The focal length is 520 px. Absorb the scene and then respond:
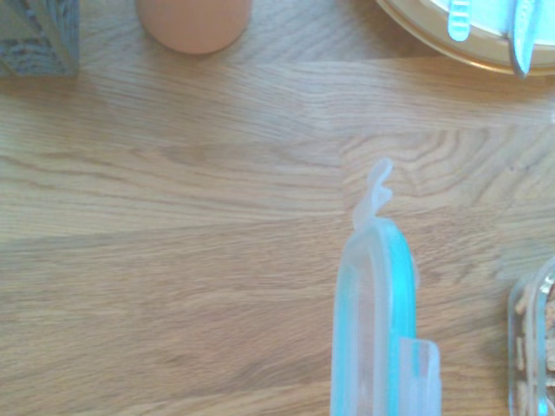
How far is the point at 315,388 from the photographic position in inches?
12.40

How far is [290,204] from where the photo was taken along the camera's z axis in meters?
0.327

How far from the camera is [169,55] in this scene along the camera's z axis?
329 mm

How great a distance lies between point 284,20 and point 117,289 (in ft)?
0.660

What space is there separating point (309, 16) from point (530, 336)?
238mm

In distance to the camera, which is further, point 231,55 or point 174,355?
point 231,55

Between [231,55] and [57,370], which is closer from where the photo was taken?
[57,370]

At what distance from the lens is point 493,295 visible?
337 mm

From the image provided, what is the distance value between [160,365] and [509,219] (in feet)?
0.785

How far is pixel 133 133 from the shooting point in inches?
12.59

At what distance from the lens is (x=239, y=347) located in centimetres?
31.2

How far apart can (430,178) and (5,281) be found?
10.46 inches

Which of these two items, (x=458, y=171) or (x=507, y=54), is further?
(x=458, y=171)

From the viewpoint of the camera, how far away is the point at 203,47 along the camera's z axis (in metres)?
0.322

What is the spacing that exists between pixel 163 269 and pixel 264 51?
153 millimetres

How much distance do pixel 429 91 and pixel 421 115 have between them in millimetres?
18

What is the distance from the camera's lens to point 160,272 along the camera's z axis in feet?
1.022

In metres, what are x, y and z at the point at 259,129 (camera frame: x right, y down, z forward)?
(-0.016, -0.052, 0.331)

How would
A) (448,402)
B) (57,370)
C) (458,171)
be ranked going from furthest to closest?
(458,171)
(448,402)
(57,370)

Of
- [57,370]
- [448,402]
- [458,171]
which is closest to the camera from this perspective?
[57,370]

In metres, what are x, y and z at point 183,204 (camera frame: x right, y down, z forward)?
(-0.062, -0.004, 0.318)

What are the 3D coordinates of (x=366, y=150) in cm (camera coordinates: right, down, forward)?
(5.3, -4.0, 33.9)

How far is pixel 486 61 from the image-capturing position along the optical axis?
327mm
